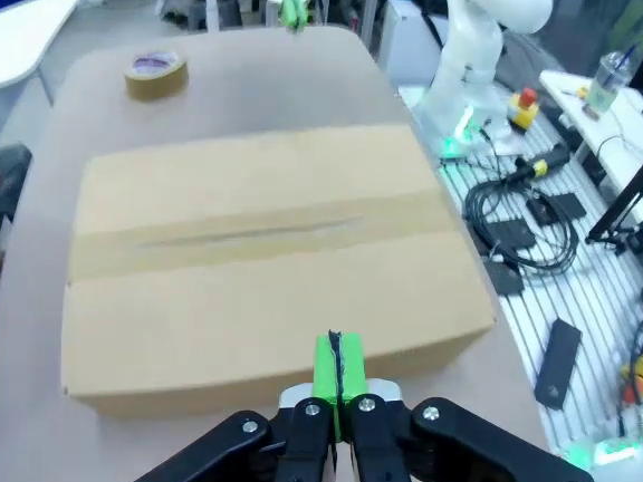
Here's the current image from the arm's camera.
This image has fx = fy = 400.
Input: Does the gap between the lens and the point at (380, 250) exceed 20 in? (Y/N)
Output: N
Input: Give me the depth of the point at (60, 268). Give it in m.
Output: 0.408 m.
